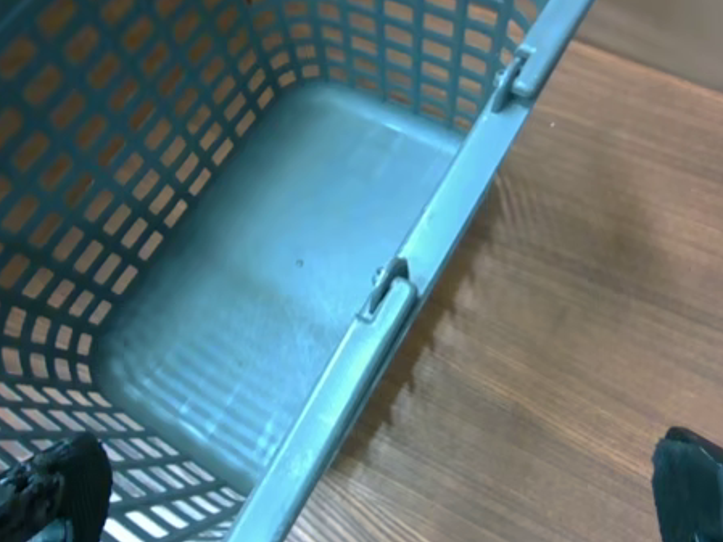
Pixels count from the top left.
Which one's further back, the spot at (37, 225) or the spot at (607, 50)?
The spot at (607, 50) is farther.
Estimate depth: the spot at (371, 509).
Roughly 16.2 inches.
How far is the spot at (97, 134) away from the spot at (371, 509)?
The distance is about 13.7 inches.
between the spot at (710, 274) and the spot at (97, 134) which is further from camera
The spot at (710, 274) is deeper.
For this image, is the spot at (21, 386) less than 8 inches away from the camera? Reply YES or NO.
NO.
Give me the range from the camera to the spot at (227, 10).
16.6 inches or so.
